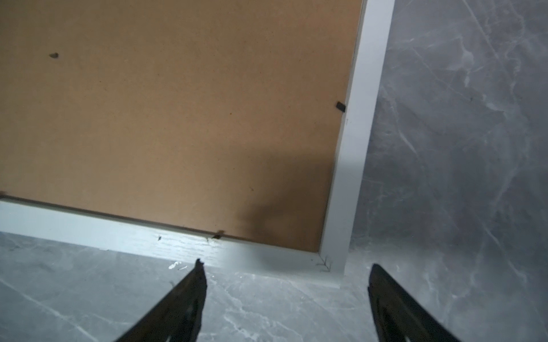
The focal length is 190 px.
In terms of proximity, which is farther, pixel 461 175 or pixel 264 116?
pixel 461 175

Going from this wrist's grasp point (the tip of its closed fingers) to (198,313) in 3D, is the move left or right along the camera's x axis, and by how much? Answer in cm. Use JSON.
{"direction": "left", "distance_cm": 3.8}

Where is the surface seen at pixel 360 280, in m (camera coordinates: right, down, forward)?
(0.057, 0.085, 0.150)

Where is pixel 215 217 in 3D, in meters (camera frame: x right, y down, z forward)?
(-0.047, 0.032, 0.127)

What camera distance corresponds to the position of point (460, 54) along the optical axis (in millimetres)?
147

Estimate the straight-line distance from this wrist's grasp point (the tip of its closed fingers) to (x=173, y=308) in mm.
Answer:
48

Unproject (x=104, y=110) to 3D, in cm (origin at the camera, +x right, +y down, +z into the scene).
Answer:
(-11.6, -3.3, 12.1)

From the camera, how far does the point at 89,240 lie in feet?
0.392

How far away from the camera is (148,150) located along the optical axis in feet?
0.403

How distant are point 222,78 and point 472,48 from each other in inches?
7.44

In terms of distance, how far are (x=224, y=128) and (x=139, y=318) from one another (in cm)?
15.1

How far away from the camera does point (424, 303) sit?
0.503ft

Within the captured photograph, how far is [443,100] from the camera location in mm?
148

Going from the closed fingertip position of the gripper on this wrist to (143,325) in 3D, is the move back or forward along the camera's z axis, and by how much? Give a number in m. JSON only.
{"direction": "back", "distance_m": 0.036}

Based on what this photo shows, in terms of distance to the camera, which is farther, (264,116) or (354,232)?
(354,232)

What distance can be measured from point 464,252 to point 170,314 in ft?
0.667

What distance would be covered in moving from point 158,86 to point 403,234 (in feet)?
0.662

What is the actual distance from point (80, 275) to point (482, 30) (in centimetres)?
34.9

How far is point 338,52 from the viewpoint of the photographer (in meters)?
0.129

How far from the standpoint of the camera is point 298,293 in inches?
5.85

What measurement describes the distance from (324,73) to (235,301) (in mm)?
170

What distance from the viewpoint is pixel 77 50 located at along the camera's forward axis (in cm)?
12.0

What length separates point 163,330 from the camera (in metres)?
0.062

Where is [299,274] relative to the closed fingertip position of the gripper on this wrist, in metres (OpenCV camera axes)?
(0.009, 0.016, 0.030)

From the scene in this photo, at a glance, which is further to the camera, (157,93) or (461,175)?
(461,175)
